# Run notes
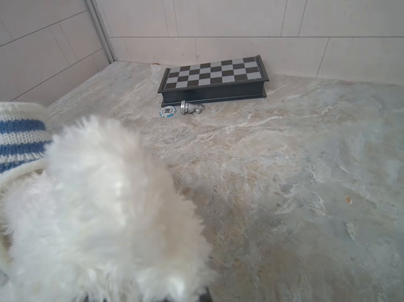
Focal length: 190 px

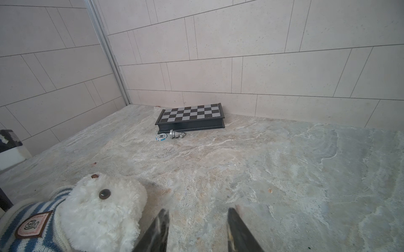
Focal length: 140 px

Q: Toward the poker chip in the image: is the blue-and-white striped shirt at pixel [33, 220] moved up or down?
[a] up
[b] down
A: a
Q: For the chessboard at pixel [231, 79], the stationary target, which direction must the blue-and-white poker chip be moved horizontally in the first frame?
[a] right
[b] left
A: a
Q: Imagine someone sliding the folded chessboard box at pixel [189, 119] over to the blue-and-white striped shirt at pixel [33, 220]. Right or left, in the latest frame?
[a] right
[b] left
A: b
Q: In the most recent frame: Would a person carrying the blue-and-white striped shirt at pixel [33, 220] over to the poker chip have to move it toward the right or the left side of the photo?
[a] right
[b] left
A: a
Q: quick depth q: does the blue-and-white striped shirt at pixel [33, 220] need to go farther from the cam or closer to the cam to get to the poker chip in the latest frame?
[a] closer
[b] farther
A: b
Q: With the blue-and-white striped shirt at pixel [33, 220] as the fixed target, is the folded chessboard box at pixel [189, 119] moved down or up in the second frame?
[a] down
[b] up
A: a
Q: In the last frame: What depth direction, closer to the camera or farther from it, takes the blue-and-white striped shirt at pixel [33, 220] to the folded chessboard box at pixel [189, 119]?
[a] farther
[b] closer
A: a
